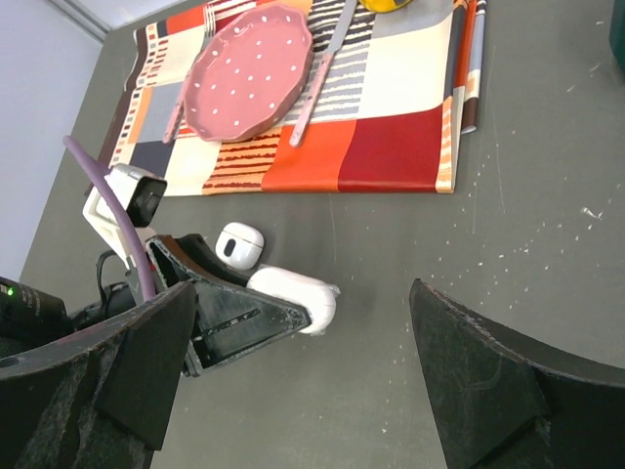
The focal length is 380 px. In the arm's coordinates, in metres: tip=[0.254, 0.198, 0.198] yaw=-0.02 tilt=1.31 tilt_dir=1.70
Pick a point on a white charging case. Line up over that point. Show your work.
White charging case: at (239, 246)
Going straight down, the gripper lands at: (421, 344)
Offset right in the image ≈ -0.166 m
Offset up in the image ≈ 0.104 m
Image right, in the arm's axes = (cos(yaw), sin(yaw)) = (cos(-0.02), sin(-0.02)) = (1.000, -0.020)
Image up, in the arm's axes = (-sin(yaw), cos(yaw)) = (0.020, 1.000)
Move = offset right × image right + offset up × image up = -0.166 × (1.000, -0.020) + 0.104 × (0.020, 1.000) = (-0.164, 0.107) m
Goal = tip + move = (0.254, 0.198) + (-0.164, 0.107) = (0.090, 0.305) m
Length of the move = √((-0.164)² + 0.107²) = 0.196 m
Lined up already (within 0.02 m)? 0.196 ≥ 0.02, so no
